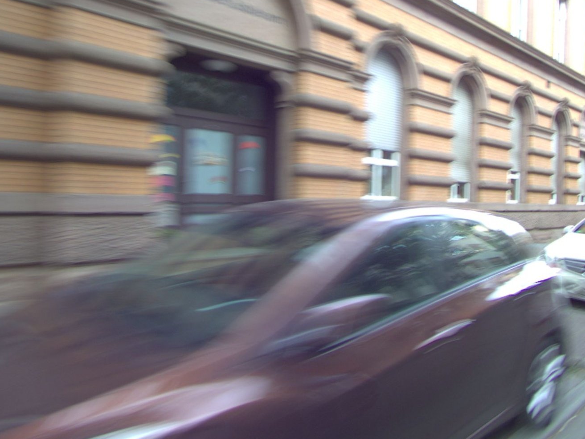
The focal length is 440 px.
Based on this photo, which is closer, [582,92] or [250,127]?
[250,127]

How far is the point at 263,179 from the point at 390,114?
363 cm

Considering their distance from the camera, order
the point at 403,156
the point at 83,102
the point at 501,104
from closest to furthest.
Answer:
1. the point at 83,102
2. the point at 403,156
3. the point at 501,104

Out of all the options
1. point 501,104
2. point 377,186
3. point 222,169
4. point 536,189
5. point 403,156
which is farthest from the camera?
point 536,189

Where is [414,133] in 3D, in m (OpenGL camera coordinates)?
(2.75, 1.87, -9.90)

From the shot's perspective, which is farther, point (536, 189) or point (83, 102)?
point (536, 189)

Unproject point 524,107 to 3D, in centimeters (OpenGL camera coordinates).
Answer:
(739, 344, -1389)

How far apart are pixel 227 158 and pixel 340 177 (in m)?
2.06

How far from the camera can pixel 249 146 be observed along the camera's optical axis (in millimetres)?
7874

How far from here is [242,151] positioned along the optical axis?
7.76 meters

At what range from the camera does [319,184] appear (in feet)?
25.6

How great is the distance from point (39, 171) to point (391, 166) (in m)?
7.43

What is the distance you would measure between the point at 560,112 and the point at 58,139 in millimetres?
16449

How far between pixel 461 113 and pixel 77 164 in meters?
9.84

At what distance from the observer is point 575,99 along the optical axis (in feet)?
52.5

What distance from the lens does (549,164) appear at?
14633mm

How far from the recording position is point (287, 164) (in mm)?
7682

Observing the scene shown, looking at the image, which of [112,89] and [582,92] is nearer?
[112,89]

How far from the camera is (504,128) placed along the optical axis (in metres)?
12.6

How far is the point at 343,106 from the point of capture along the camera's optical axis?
7956 millimetres

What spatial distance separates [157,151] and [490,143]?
9.22m

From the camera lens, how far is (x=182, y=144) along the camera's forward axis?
699cm

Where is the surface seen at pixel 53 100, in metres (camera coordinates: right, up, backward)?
(-2.79, 1.33, -5.15)
